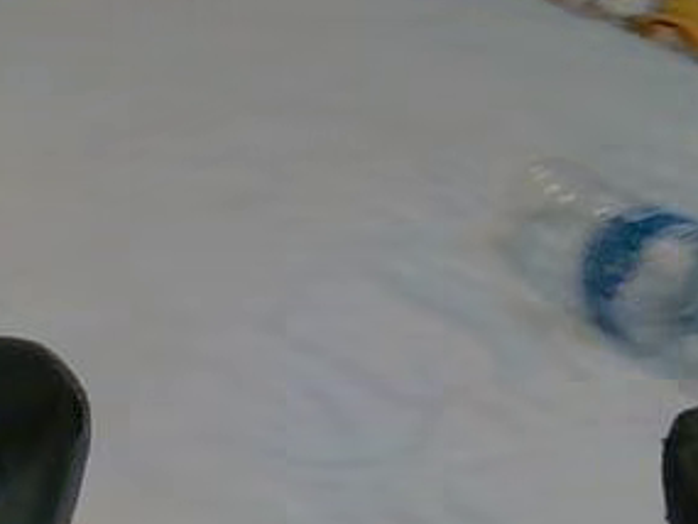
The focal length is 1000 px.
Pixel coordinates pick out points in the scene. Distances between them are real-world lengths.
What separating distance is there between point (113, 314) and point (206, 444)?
0.108 meters

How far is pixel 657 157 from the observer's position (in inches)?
26.89

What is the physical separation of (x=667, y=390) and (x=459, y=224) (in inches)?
6.67

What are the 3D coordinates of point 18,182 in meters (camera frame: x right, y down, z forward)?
(-0.194, -0.046, 0.581)

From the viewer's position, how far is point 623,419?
0.412 m

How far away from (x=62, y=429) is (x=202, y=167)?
1.745ft

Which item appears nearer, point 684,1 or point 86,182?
point 86,182

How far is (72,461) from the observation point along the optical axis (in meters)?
0.097

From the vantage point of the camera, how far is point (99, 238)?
524 millimetres

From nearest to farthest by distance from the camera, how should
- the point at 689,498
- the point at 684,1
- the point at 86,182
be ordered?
the point at 689,498 → the point at 86,182 → the point at 684,1

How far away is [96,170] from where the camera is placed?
0.603 metres

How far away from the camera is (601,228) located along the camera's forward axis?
47.2 centimetres

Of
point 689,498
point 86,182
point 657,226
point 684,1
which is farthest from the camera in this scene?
point 684,1

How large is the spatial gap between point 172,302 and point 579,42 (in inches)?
22.73

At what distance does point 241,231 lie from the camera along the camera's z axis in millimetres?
543

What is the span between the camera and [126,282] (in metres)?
0.485

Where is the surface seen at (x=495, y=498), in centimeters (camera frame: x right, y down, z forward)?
(5.4, 8.7, 36.4)

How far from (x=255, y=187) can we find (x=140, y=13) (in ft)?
1.264

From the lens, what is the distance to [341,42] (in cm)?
87.5

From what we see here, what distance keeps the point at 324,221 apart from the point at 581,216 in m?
0.144

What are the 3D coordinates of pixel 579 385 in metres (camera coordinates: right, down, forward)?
(0.098, 0.054, 0.431)

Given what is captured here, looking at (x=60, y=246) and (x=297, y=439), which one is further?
(x=60, y=246)

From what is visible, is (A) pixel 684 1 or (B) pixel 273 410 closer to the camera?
(B) pixel 273 410
